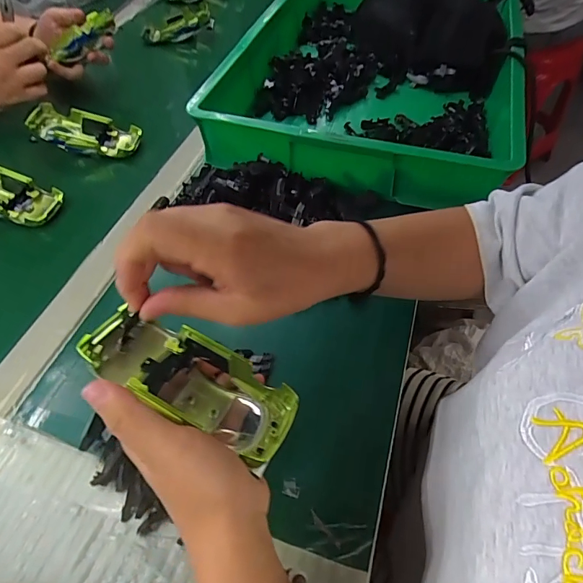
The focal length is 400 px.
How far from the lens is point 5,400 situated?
35.3 centimetres

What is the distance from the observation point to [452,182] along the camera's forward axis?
413 mm

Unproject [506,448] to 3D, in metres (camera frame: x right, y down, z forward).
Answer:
(0.115, 0.083, 0.213)

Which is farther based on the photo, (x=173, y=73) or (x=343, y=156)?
(x=173, y=73)

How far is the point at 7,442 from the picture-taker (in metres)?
0.330

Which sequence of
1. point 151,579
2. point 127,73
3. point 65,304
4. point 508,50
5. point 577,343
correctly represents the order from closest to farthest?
1. point 577,343
2. point 151,579
3. point 65,304
4. point 508,50
5. point 127,73

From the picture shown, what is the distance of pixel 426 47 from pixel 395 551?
2.329 ft

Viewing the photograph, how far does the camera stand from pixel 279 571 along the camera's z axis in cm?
22.8

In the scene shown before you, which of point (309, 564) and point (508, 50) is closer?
point (309, 564)

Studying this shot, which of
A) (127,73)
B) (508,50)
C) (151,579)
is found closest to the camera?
(151,579)

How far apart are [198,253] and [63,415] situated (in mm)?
239

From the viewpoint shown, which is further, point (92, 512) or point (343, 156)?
point (343, 156)

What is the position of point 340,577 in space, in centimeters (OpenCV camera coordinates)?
(3.3, 18.7, 27.2)

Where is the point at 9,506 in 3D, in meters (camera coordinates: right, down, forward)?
(-0.198, 0.151, 0.304)

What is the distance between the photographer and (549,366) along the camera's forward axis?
211mm

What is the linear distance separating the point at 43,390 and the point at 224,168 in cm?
30.9

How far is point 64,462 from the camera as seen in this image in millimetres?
321

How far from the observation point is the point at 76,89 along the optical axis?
0.676m

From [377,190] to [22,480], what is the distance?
416mm

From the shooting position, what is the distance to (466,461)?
0.247 m

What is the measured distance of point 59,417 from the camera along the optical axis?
13.58 inches

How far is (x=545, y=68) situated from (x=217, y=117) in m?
1.373

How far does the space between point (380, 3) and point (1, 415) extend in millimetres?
738
